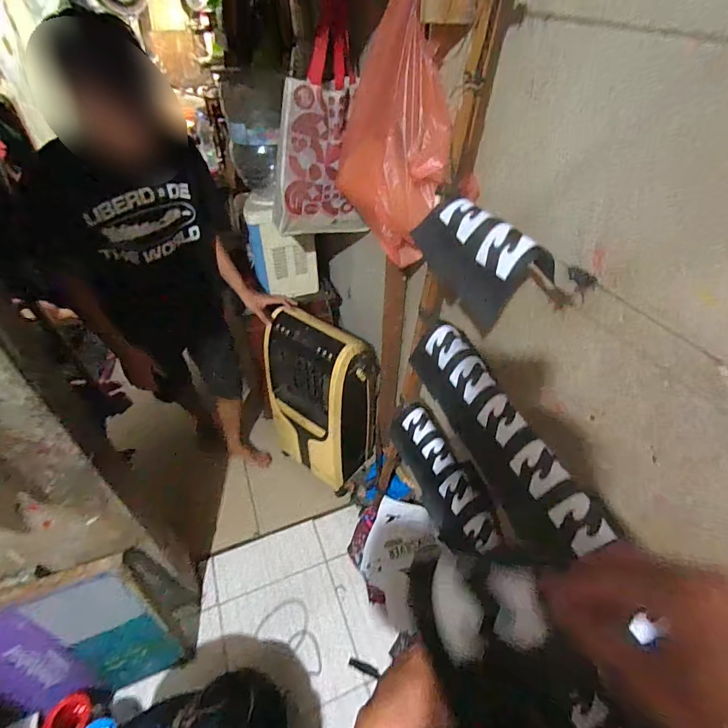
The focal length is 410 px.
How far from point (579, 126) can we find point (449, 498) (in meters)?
0.75

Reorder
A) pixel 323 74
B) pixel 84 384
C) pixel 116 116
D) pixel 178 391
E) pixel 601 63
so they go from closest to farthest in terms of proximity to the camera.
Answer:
pixel 601 63
pixel 116 116
pixel 323 74
pixel 178 391
pixel 84 384

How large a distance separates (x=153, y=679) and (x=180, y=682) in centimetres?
8.9

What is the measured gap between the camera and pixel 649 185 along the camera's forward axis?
495 millimetres

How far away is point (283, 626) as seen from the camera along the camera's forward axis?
4.745ft

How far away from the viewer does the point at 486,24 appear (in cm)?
53.2

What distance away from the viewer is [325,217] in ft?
4.08

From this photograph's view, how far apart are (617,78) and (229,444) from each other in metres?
1.83

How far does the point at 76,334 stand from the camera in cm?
203.3

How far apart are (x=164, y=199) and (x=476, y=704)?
1.70m

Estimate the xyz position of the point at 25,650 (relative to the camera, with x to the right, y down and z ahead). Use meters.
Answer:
(-0.928, 0.785, 1.112)

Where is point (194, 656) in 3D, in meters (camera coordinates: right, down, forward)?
(-0.588, 1.015, 1.407)

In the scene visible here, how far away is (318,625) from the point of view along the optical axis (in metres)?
1.43

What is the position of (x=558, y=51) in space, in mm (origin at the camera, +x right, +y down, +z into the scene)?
(272, -436, 568)

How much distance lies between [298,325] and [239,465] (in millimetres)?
843

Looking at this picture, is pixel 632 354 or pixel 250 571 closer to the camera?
pixel 632 354

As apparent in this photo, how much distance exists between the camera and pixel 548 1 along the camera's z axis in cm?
55.8

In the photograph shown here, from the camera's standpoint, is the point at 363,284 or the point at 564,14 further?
the point at 363,284

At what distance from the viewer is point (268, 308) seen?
1451 millimetres

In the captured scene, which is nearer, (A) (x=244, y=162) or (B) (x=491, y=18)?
(B) (x=491, y=18)

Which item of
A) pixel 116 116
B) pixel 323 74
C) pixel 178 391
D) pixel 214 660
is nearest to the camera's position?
pixel 116 116

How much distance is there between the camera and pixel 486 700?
1.18 meters

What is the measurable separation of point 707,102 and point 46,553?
1534 mm
